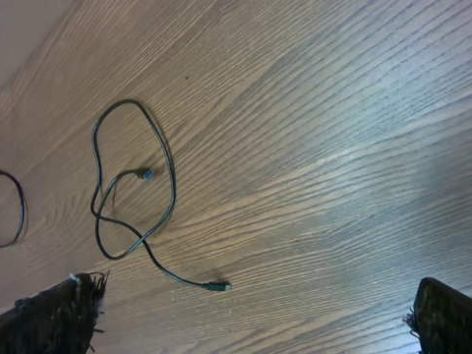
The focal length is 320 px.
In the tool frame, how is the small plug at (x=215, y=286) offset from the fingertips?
6.3 centimeters to the left / 24.1 centimeters down / 25.4 centimeters forward.
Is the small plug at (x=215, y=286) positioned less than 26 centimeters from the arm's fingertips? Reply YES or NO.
NO.
